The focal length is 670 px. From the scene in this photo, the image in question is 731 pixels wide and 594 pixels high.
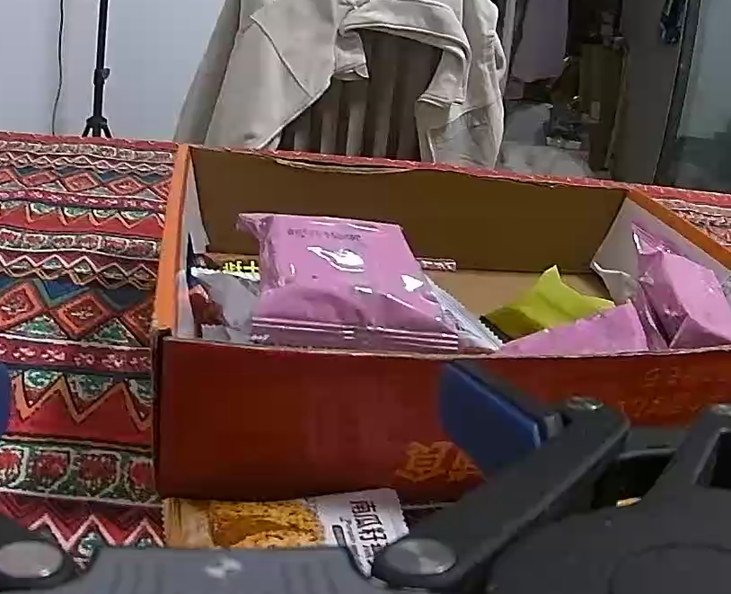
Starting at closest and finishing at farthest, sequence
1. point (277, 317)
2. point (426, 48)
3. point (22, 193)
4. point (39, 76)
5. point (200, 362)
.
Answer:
point (200, 362) < point (277, 317) < point (22, 193) < point (426, 48) < point (39, 76)

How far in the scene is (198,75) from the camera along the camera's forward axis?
1147 millimetres

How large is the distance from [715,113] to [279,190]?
2641 millimetres

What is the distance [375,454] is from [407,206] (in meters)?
0.234

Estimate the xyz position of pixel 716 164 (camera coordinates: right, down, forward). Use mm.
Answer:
(1581, -508, 2649)

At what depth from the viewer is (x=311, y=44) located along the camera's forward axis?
1.109m

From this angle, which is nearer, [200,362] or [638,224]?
[200,362]

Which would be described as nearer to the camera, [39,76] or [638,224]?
[638,224]

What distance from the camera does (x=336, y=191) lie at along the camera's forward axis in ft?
1.382

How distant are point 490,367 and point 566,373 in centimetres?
3.1

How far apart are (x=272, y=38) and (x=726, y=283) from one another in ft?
3.051

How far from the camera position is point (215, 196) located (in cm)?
40.5

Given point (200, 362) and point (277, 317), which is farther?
point (277, 317)

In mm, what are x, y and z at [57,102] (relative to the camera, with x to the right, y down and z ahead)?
(-807, -507, 1589)

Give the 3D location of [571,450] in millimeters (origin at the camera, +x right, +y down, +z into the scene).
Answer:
(30, 22, 90)

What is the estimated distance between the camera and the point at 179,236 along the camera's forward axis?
269mm

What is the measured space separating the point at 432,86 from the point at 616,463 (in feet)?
3.830

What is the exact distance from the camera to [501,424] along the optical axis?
117mm

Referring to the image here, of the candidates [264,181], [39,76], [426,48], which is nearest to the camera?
[264,181]

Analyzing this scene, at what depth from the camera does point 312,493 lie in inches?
9.39

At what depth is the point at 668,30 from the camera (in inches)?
127.48

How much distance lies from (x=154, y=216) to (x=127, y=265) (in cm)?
8.1

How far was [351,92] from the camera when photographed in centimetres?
119.3
